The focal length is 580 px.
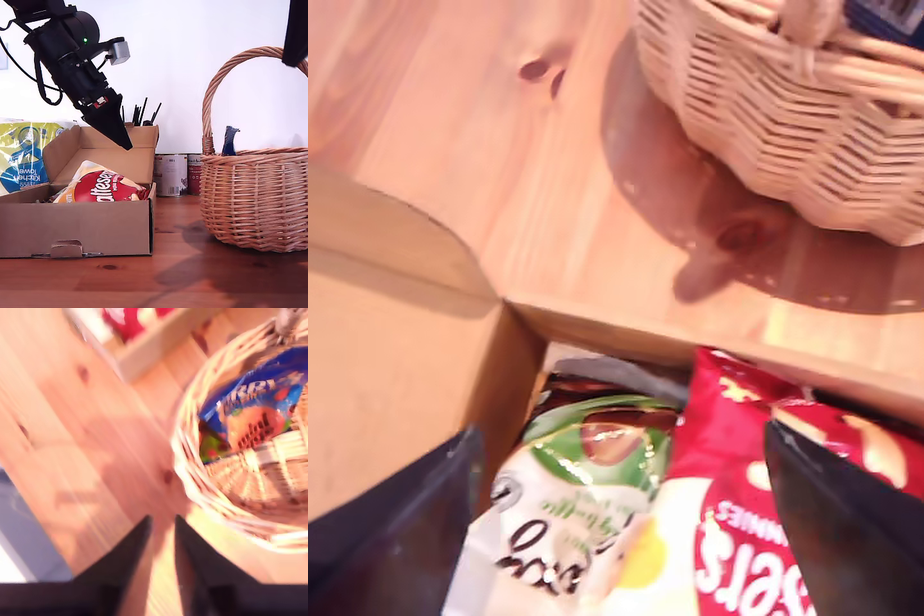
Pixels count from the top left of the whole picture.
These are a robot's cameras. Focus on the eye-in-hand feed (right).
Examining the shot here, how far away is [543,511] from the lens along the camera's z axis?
19.4cm

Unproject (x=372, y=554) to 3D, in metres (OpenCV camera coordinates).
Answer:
(-0.036, 0.036, 0.084)

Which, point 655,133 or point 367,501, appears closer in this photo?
point 367,501

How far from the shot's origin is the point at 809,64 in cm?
17.0

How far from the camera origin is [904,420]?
8.64 inches

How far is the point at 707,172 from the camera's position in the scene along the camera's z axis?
29.2 cm

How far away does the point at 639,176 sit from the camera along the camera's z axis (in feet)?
0.971

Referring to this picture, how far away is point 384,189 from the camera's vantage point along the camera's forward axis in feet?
1.029

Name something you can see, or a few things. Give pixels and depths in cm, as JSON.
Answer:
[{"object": "green-white bag", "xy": [569, 515], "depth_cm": 19.6}, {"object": "red-orange bag", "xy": [747, 541], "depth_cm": 16.3}]

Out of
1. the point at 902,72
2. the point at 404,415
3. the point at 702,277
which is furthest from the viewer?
the point at 702,277

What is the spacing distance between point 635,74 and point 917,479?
0.234 metres

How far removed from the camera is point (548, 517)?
19.3 cm

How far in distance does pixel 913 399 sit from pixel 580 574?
12.2 centimetres

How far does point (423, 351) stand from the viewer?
0.208 metres

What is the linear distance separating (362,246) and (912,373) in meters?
0.225

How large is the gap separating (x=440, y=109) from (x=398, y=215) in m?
0.183

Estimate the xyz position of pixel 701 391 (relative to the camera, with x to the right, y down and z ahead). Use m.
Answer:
(0.029, 0.029, 0.200)
